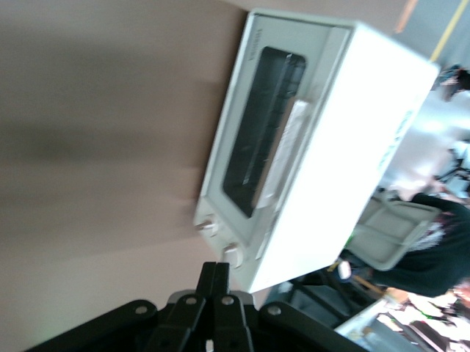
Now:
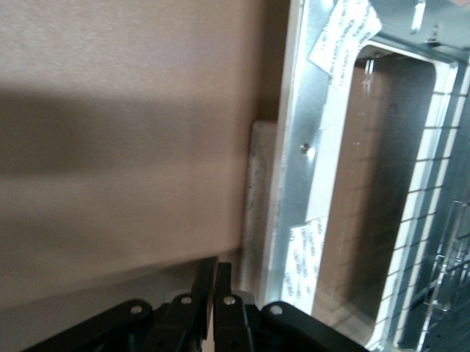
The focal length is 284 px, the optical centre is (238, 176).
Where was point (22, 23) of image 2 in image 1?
out of view
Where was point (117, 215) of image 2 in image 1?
[56, 60]
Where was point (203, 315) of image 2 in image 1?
on the gripper
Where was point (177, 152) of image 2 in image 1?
[86, 42]
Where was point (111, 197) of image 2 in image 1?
[54, 51]
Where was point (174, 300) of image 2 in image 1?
on the gripper
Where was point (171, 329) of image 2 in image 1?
on the gripper
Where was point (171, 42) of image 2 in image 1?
out of view
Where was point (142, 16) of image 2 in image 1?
out of view
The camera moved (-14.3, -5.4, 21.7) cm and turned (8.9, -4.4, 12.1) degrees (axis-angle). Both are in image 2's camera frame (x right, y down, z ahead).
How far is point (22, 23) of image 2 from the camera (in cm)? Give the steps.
Same point in image 1: out of view, so can't triangulate
Estimated depth ≈ 9.1 cm
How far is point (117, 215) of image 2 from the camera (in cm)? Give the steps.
Same point in image 1: (56, 60)
Lens distortion: small
Corrected for the turn = (56, 60) rotated by (-8.9, 4.4, -12.1) degrees = (78, 147)
Shift in y = 147 − 215 = -68 px
Pixels from centre = 147 − 176 = -29 px
Depth = (focal length × move down − pixels from centre × move ahead) ÷ shift = (284 × (-5.4) − (-29) × 21.7) ÷ (-68) = (-1533.6 − (-629.3)) ÷ (-68) = -904.3 ÷ (-68) = 13.3 cm
